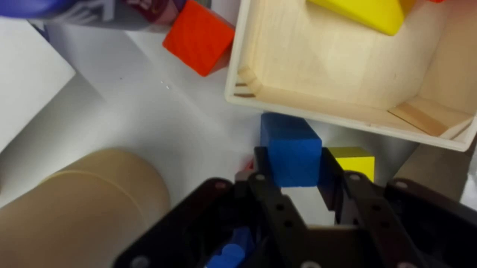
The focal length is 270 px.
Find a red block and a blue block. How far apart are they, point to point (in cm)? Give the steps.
Red block: pixel (199, 37), depth ≈ 13.7 cm
Blue block: pixel (295, 168), depth ≈ 15.3 cm
Gap across the image ≈ 8.5 cm
Depth gap = 15.3 - 13.7 = 1.6 cm
Straight-line distance = √(gap across the image² + depth gap²) = √(8.5² + 1.6²) = 8.6 cm
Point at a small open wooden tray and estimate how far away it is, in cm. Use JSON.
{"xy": [335, 120], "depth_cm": 14.4}
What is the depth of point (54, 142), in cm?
22.9
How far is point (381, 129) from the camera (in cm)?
14.6
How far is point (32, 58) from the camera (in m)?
0.164
